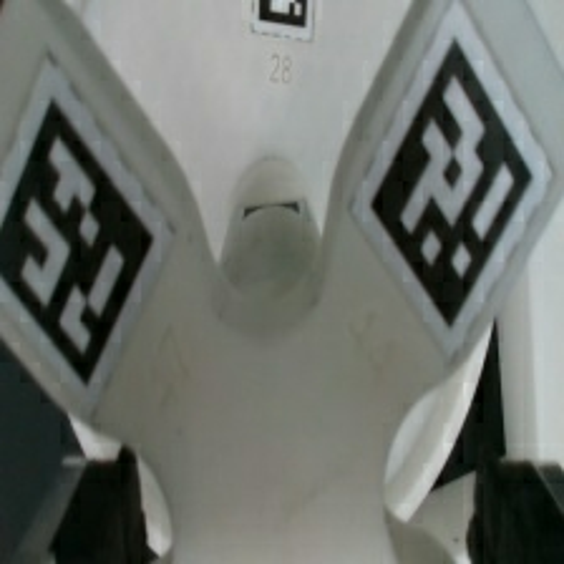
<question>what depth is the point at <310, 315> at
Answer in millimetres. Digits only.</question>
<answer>69</answer>
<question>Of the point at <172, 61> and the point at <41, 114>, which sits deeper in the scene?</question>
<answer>point at <172, 61></answer>
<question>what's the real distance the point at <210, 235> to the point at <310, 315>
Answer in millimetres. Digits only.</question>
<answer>122</answer>
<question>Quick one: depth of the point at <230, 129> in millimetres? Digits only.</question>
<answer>176</answer>
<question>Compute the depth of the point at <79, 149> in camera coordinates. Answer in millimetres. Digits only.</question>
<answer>62</answer>
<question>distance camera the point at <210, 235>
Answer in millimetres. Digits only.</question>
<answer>183</answer>
